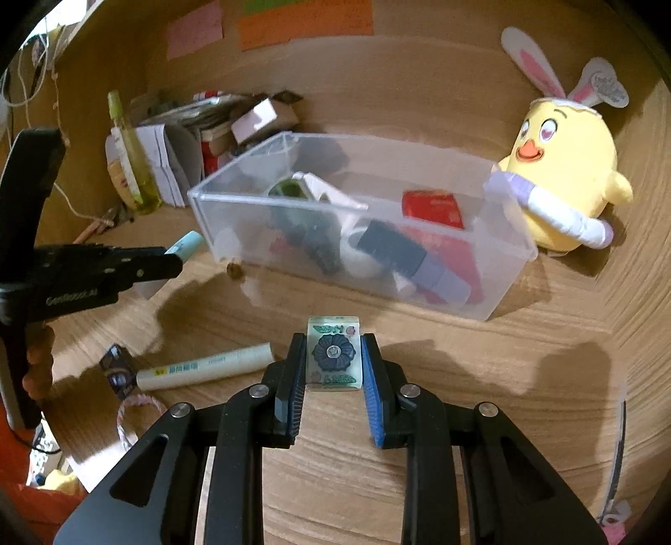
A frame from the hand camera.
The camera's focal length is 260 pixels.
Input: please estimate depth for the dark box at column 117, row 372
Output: The dark box at column 117, row 372 is at a depth of 0.143 m.
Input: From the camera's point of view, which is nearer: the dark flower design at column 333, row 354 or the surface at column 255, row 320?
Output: Comparing how far the dark flower design at column 333, row 354 and the surface at column 255, row 320 are from the camera, the nearer is the dark flower design at column 333, row 354.
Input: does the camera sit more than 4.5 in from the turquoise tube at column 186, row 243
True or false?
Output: true
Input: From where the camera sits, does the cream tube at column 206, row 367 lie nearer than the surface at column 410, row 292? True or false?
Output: true
